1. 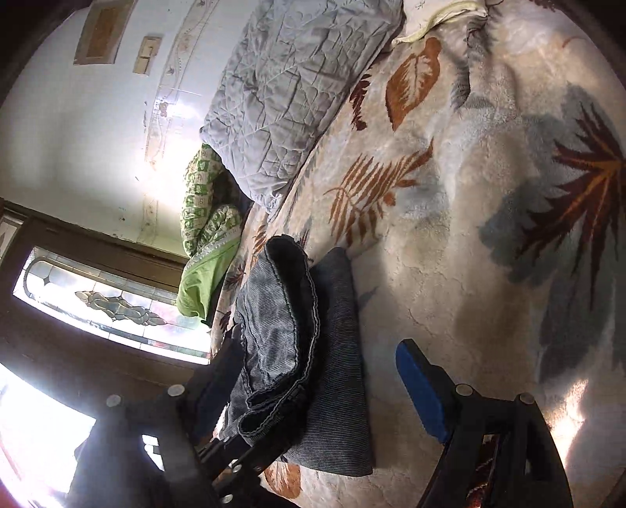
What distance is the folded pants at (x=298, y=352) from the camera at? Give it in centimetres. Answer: 18.4
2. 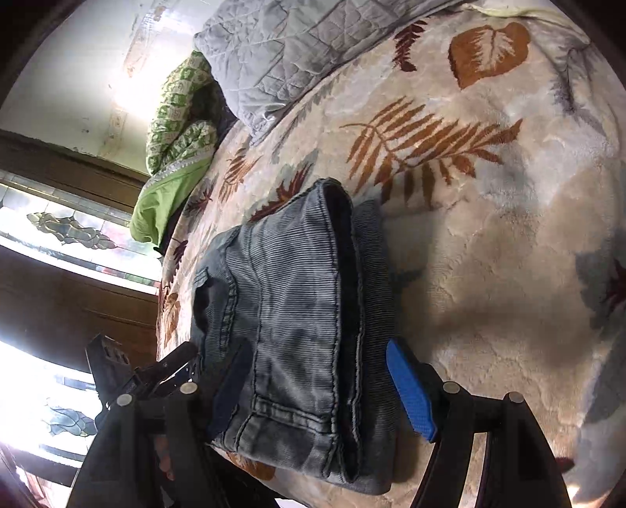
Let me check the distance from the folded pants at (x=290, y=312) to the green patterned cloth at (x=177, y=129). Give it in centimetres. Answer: 65.2
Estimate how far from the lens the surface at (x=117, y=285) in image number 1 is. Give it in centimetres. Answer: 97.8
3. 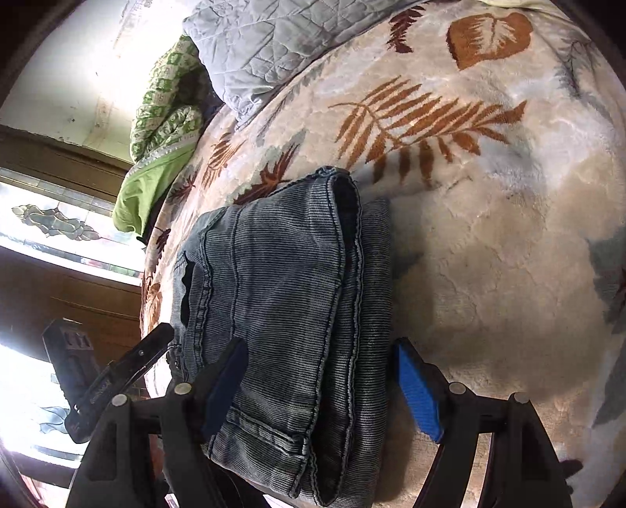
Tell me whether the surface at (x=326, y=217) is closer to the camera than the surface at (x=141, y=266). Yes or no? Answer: Yes.
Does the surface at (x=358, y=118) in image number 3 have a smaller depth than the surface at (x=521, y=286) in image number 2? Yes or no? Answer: No.
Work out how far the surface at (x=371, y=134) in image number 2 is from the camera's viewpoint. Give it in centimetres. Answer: 20.5
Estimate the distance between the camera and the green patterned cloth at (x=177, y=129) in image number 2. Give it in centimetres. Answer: 48.4
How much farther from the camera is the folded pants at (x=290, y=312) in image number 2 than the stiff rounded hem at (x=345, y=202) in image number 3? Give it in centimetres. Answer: 2.5
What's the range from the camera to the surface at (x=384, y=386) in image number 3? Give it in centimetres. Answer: 10.8
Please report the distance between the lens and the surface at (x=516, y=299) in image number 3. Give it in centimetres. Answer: 8.3
